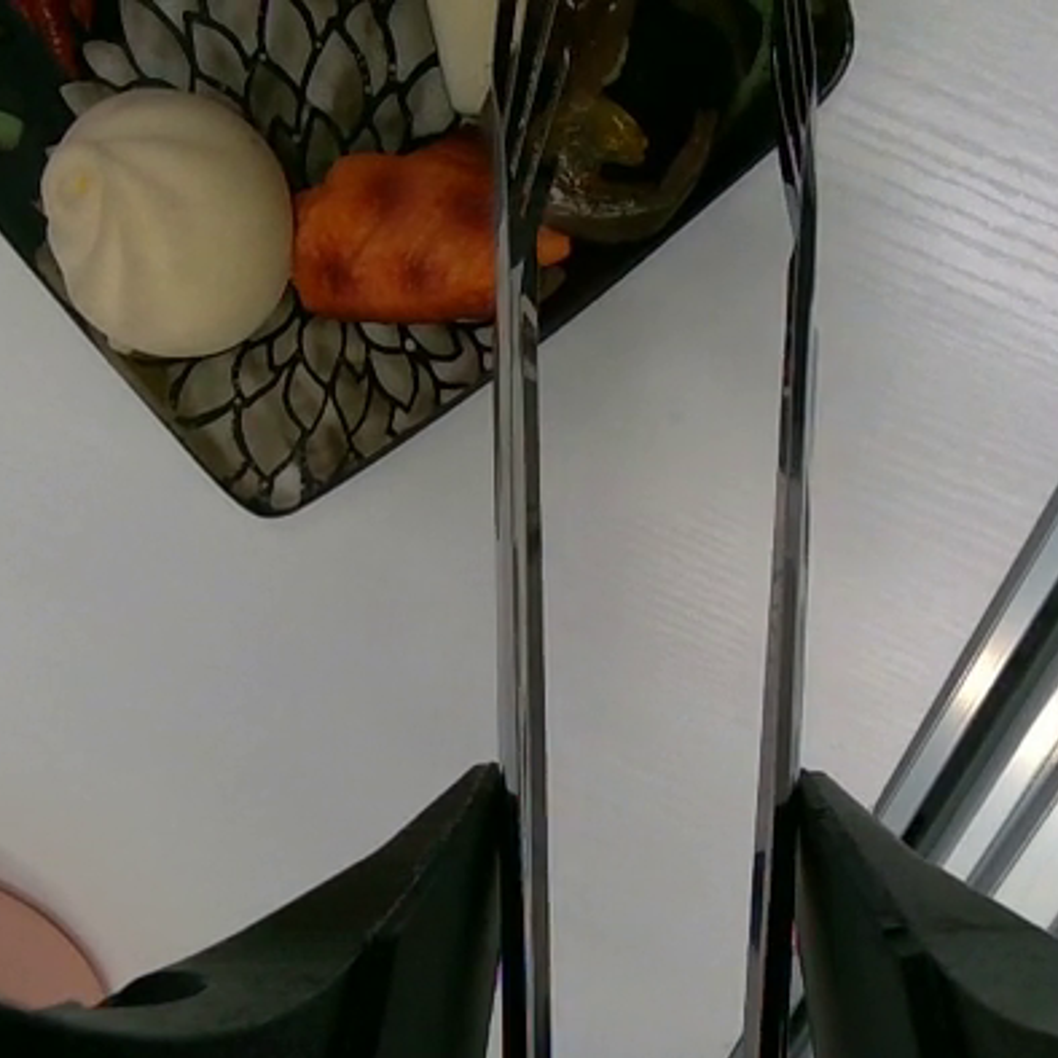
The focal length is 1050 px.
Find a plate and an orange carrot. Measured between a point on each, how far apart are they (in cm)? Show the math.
Plate: pixel (267, 444), depth: about 27.1 cm
Orange carrot: pixel (412, 234), depth: about 23.8 cm
Difference across the image: about 6.2 cm
Depth difference = 27.1 - 23.8 = 3.3 cm
Total distance = sqrt(difference across the image^2 + depth difference^2) = sqrt(6.2^2 + 3.3^2) = 7.0 cm
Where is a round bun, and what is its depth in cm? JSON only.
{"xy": [165, 183], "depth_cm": 21.8}
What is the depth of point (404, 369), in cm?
26.3
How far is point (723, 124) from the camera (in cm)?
22.5
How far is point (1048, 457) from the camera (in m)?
0.265
